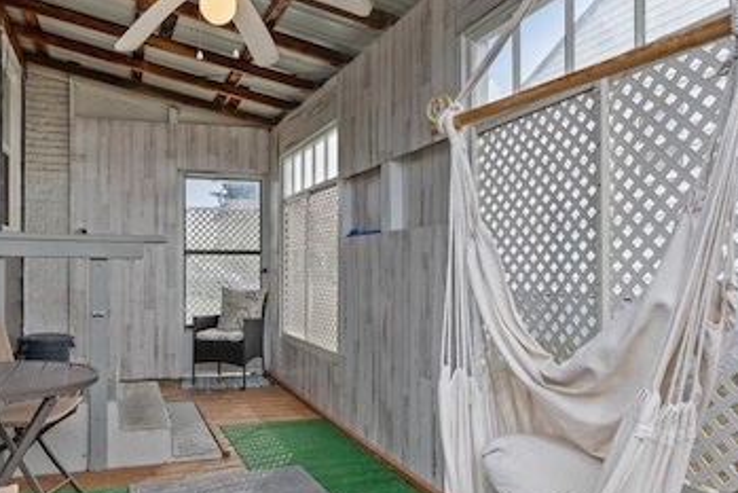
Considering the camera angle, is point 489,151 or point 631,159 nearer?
point 631,159

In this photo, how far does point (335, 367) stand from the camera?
14.2 feet

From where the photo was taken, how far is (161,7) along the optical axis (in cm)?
268

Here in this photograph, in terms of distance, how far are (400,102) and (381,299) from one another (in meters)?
1.18

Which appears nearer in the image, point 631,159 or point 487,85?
point 631,159

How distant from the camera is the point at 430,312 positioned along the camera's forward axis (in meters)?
3.11

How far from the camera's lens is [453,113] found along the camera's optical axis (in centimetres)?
199

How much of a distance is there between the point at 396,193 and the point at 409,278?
57cm

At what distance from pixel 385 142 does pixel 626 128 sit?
1790 mm

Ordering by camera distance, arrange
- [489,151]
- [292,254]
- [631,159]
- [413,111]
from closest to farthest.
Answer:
[631,159] → [489,151] → [413,111] → [292,254]

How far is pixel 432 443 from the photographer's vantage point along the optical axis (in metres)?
3.04

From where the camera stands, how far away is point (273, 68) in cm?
482

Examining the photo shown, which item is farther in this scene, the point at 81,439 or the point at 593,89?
the point at 81,439

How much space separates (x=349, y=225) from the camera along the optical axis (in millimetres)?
4266

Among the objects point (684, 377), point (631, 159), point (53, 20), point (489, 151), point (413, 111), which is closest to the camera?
point (684, 377)

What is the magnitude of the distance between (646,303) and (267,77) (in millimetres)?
4005

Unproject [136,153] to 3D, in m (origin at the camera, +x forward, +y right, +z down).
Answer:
(5.87, -2.46, -0.97)

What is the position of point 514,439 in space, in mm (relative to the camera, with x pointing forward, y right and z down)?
(1866, 447, 611)

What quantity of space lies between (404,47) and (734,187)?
2.32 meters

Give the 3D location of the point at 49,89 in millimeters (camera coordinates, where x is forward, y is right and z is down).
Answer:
(5624, -3269, -1592)

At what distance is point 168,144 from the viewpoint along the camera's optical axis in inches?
237

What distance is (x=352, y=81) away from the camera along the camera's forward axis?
4.19m

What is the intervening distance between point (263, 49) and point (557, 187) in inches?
64.5
